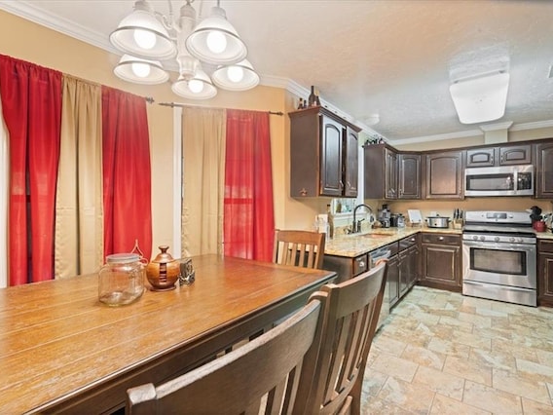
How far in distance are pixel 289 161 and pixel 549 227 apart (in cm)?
386

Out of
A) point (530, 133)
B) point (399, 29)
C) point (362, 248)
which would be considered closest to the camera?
point (399, 29)

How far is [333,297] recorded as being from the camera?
0.78 m

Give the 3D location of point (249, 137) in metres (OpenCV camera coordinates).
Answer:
(-0.27, -0.69, 2.80)

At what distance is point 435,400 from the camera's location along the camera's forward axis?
1.85 m

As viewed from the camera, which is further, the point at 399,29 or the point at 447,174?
the point at 447,174

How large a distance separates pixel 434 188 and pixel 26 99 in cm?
518

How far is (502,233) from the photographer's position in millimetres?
3837

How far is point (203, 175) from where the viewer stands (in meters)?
2.67

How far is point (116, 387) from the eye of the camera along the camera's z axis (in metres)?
0.71

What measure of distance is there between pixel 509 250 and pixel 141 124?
448 cm

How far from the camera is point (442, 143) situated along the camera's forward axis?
16.5 ft

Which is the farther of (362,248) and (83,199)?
(362,248)

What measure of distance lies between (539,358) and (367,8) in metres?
3.00

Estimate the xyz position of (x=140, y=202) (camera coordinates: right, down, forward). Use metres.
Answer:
(-1.12, -0.04, 2.33)

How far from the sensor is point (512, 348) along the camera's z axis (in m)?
2.50

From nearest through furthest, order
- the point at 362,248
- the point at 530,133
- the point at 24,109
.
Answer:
the point at 24,109 < the point at 362,248 < the point at 530,133

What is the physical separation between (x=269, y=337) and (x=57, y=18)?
8.33ft

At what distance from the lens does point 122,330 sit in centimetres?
94

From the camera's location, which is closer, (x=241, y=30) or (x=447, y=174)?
(x=241, y=30)

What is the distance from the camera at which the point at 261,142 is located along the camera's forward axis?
2838mm

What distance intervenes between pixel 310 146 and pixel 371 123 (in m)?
1.74

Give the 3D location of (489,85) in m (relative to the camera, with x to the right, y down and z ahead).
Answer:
(1.93, -1.11, 2.60)
